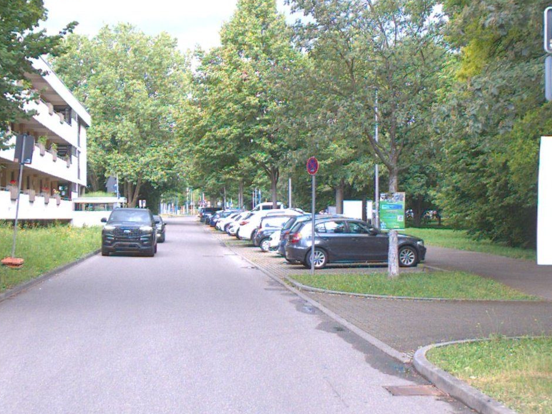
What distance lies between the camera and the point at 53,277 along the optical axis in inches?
902

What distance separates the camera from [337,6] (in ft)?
69.6

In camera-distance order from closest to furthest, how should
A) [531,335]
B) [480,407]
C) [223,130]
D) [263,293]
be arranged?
[480,407] → [531,335] → [263,293] → [223,130]

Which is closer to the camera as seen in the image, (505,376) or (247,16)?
(505,376)

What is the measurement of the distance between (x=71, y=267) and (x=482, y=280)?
11658 millimetres

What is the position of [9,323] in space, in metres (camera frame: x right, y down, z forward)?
(-3.85, 1.60, 13.47)

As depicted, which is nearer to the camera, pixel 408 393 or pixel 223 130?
pixel 408 393

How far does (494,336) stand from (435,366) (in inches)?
112

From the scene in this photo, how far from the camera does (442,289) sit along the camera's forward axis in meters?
19.9

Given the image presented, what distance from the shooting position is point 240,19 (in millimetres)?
47806

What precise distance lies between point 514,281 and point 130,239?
16.6m

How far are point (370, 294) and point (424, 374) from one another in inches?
364

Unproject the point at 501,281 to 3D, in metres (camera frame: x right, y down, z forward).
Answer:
(5.20, 1.63, 22.06)

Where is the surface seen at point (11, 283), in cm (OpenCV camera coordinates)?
(-524, 144, 1848)

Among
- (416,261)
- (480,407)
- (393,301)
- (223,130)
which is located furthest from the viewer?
(223,130)

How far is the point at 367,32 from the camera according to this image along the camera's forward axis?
72.0 ft

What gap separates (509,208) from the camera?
34295mm

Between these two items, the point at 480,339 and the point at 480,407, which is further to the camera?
the point at 480,339

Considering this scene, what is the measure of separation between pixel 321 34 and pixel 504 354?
11.4 metres

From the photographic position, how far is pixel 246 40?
152 feet

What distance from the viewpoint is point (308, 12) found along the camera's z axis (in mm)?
20219

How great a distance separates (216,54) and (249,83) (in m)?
5.93

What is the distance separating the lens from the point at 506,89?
9.77 metres
